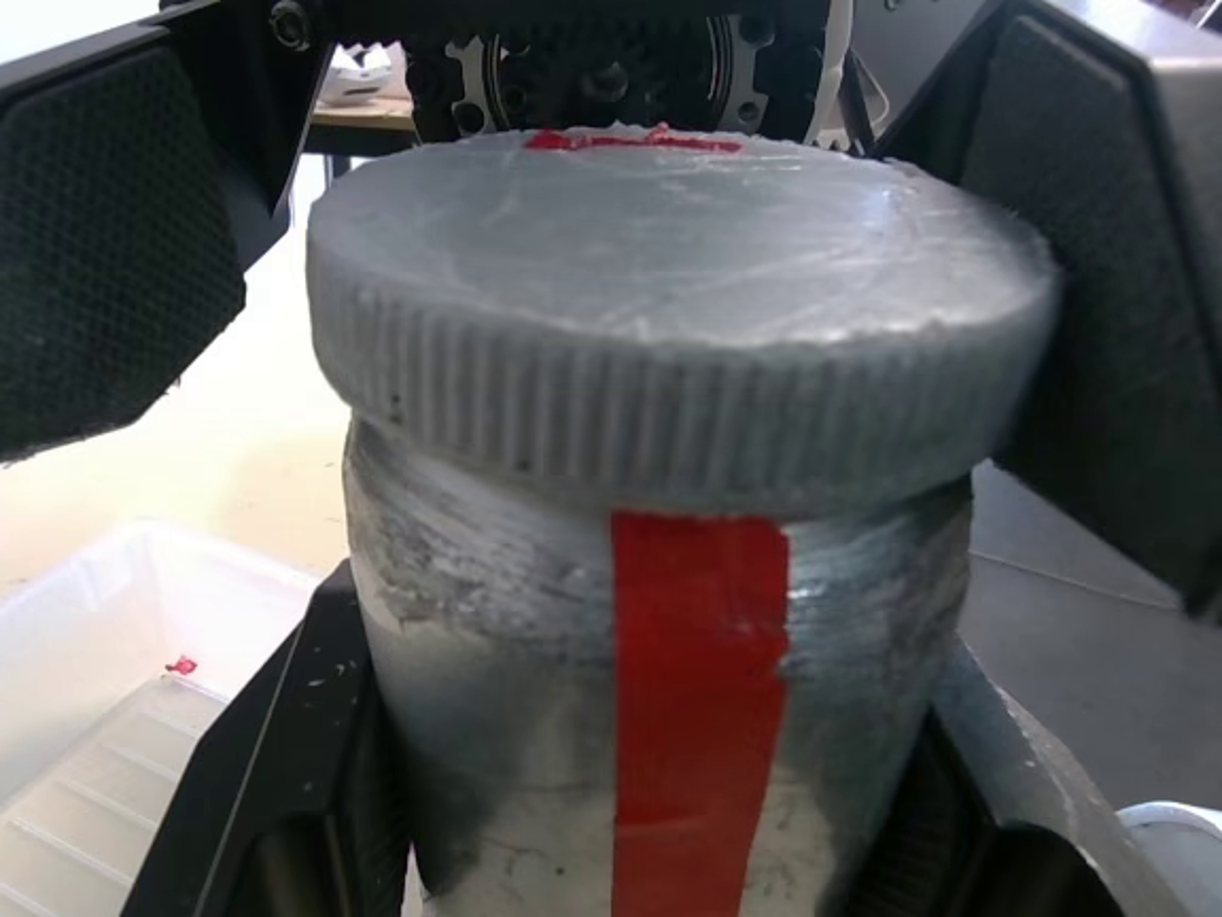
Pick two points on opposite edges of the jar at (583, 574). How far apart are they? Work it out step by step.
True size: about 4.4 cm
Endpoints: (355, 574), (966, 574)
Apparent size = 966 - 355 = 611 px
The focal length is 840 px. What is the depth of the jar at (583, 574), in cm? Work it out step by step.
Depth = focal length * true size / apparent size = 840 * 4.4 / 611 = 6.0 cm
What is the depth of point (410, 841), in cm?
7.6
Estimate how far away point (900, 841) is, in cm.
6.6
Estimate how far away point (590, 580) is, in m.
0.053
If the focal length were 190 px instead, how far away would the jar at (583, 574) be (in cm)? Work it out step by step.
Depth = focal length * true size / apparent size = 190 * 4.4 / 611 = 1.4 cm
